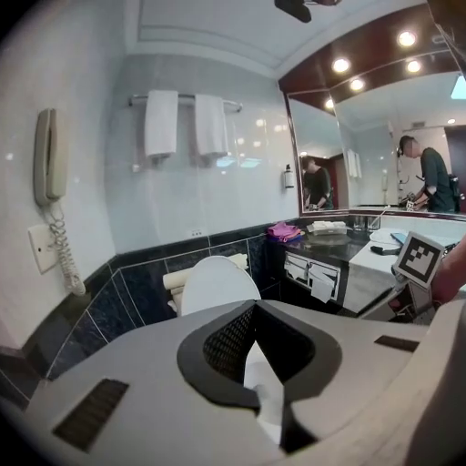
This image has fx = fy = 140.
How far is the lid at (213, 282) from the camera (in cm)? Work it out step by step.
Real size ≈ 27.7 cm
Endpoints: (183, 289), (249, 274)
Apparent size = √((249 − 183)² + (289 − 274)²) = 68 px
Depth = focal length × real size ÷ apparent size = 140 × 27.7 ÷ 68 = 57.0 cm
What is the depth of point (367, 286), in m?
0.392
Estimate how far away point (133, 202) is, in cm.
49.4
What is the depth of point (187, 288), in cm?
47.0
